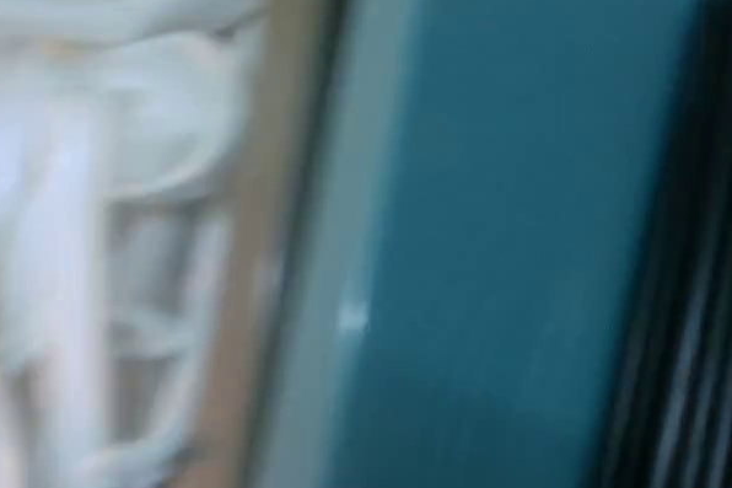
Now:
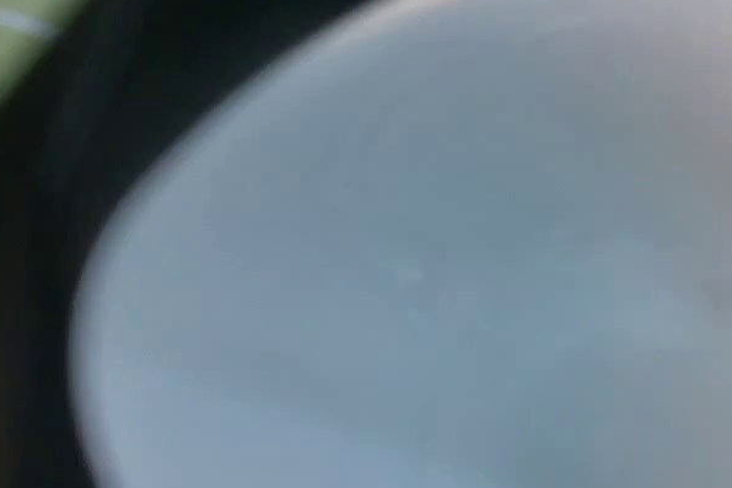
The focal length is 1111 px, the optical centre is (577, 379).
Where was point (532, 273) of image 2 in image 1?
out of view
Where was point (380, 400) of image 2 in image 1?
out of view
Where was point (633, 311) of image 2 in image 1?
out of view
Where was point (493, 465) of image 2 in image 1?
out of view
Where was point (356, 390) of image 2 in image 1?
out of view
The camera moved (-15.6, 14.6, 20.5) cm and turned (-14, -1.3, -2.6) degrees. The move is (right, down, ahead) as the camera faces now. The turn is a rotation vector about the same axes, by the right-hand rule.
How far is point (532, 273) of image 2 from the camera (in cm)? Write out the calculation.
In image 1: out of view, so can't triangulate
Depth by eye ≈ 15.7 cm
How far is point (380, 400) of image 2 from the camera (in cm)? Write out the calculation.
In image 1: out of view, so can't triangulate
Depth by eye ≈ 16.6 cm
